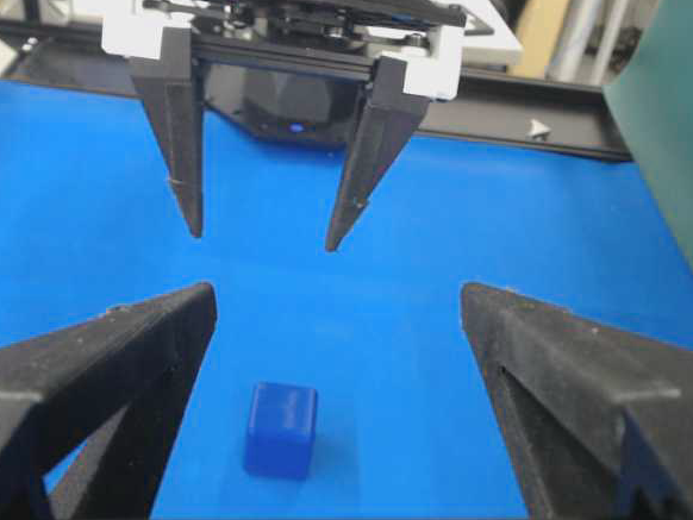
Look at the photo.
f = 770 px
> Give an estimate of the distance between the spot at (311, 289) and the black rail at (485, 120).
I get 36.5 cm.
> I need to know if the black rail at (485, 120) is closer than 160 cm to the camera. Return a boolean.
true
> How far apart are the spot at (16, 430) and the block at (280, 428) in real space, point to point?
Looks like 35.5 cm.
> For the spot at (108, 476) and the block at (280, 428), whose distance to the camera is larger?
Farther: the block at (280, 428)
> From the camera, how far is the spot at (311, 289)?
Maybe 60.2 cm.
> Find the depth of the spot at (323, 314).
Roughly 58.2 cm.
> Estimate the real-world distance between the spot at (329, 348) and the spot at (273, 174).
About 22.5 cm.
